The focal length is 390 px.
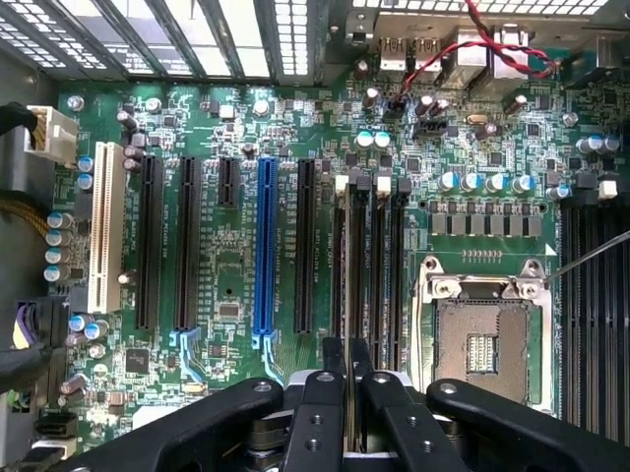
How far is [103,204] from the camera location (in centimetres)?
19.3

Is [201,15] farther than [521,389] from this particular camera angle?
No

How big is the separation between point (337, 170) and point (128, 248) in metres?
0.12

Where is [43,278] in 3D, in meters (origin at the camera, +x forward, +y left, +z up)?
(0.204, 0.144, -0.020)

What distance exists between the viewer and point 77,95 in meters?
0.21

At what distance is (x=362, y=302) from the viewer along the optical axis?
8.05 inches

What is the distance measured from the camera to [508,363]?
20.5 cm

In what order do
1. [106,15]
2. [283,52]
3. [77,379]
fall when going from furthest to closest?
[77,379] → [283,52] → [106,15]

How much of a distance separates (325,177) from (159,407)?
15.0 cm

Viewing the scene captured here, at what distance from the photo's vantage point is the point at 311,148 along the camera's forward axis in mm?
210

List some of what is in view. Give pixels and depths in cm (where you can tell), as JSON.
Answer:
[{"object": "processor socket", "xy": [487, 339], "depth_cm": 20.6}, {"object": "ram", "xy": [349, 296]}]

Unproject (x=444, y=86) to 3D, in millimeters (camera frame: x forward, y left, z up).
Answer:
(208, -70, 84)

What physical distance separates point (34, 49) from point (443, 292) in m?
0.23

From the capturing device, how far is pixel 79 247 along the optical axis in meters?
0.20

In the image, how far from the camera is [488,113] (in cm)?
21.2

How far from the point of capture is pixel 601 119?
0.21m

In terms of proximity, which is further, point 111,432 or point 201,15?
point 111,432

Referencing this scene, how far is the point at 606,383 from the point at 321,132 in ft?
0.67
